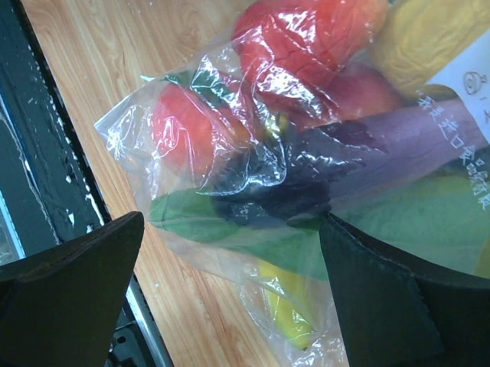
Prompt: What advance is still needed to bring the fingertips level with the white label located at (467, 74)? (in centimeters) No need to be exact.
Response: Roughly 4 centimeters ahead of the tips.

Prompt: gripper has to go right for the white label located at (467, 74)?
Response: Yes.

